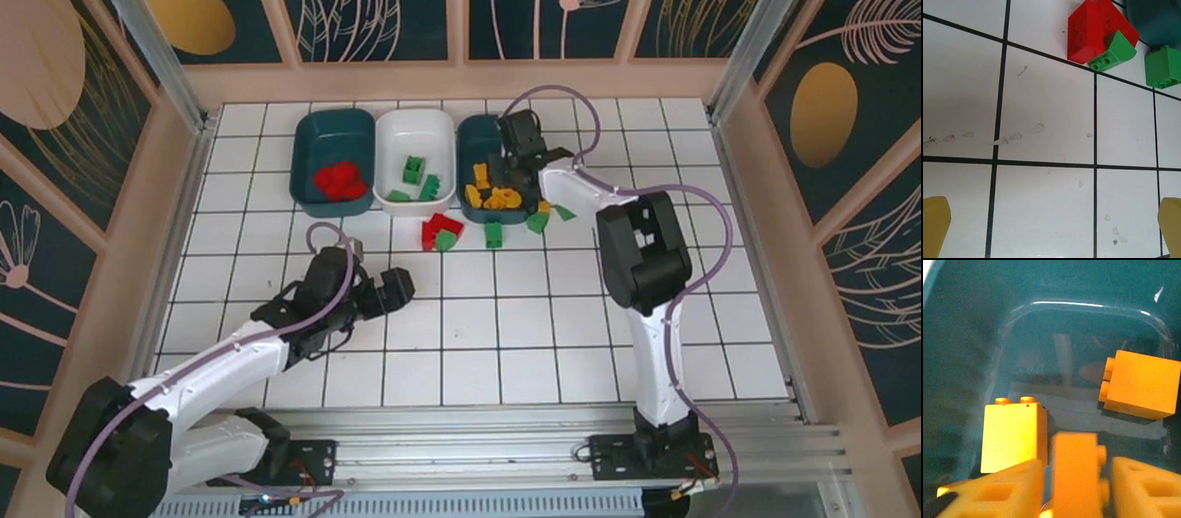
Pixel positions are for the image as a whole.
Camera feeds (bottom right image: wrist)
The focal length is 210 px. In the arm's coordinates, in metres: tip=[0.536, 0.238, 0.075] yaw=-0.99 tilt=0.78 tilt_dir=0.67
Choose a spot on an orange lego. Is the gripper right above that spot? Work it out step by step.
Orange lego: pixel (1075, 472)
Going straight down, the gripper lands at: (1076, 469)
Error right in the image ~ 0.001 m
Error up in the image ~ -0.001 m
Image right, in the arm's axes = (cos(yaw), sin(yaw)) = (cos(-0.99), sin(-0.99)) = (0.549, -0.836)
Image up, in the arm's axes = (-sin(yaw), cos(yaw)) = (0.836, 0.549)
Move = error right * image right + error up * image up = 0.001 * (0.549, -0.836) + (-0.001) * (0.836, 0.549) = (0.000, -0.001) m
Target = tip + move = (0.536, 0.238) + (0.000, -0.001) = (0.536, 0.237) m
Distance to move = sqrt(0.000**2 + (-0.001)**2) = 0.001 m
Lined up (within 0.02 m)? 0.001 < 0.02, so yes
